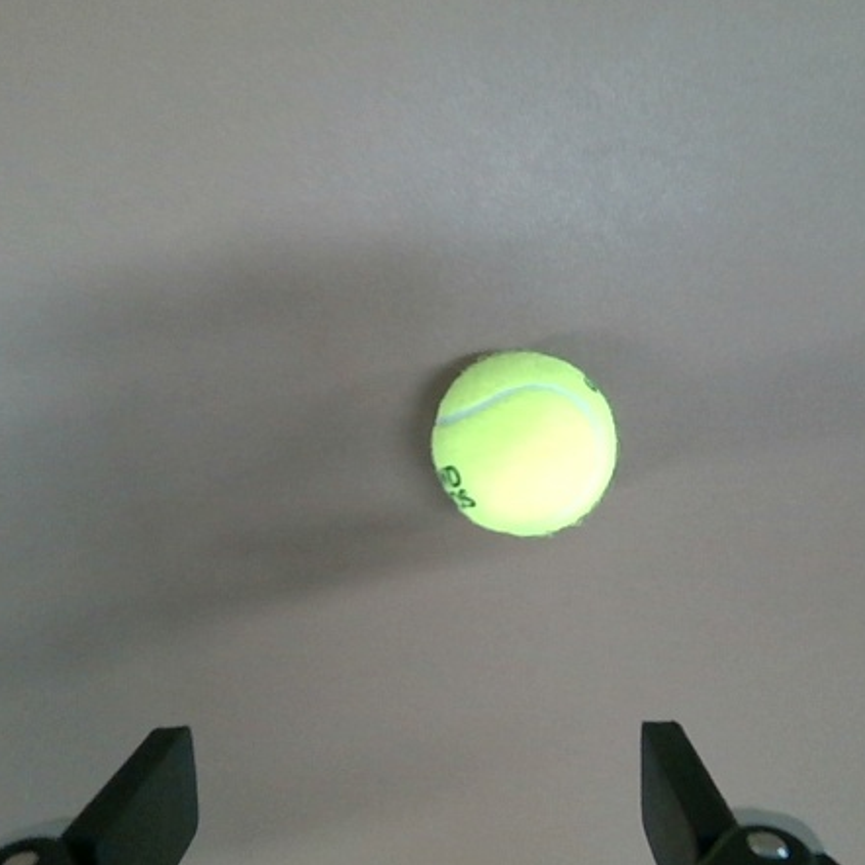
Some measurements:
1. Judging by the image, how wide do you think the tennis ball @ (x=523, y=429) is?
6.4 centimeters
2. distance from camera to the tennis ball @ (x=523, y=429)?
25.5 centimeters
